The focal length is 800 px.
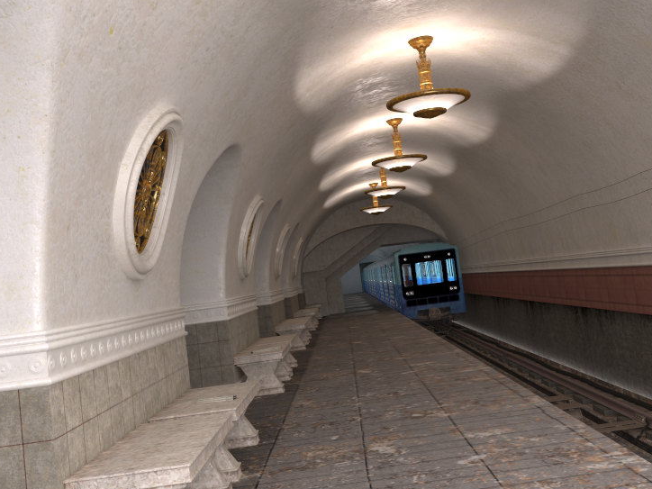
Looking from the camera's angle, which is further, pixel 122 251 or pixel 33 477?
pixel 122 251

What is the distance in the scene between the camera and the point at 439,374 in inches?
385

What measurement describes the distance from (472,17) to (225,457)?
17.9 feet

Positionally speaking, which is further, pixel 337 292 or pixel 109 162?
pixel 337 292

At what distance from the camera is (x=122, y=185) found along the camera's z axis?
16.5 feet

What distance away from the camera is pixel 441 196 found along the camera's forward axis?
2318 centimetres

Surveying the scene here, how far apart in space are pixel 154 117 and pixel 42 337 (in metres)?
1.84

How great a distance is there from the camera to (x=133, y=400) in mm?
5372

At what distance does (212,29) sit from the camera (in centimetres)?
557

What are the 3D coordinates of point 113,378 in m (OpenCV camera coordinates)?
(-1.28, 0.81, 4.99)

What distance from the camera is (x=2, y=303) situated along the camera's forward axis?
3964 millimetres

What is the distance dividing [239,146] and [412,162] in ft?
19.1

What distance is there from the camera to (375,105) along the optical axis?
12.6 meters

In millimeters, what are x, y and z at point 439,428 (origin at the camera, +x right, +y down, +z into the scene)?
(924, 1495, 6538)

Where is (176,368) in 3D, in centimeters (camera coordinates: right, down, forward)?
(-123, 103, 677)

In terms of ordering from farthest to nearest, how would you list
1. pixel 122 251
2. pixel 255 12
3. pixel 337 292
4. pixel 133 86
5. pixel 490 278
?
pixel 337 292 > pixel 490 278 > pixel 255 12 > pixel 122 251 > pixel 133 86

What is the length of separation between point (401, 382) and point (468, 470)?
14.5 feet

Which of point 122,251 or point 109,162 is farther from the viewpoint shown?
point 122,251

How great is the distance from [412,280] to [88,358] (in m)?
22.2

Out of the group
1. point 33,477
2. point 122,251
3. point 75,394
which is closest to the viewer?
point 33,477

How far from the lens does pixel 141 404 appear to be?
556cm

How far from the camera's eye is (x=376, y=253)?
6486cm

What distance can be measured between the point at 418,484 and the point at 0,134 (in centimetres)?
308
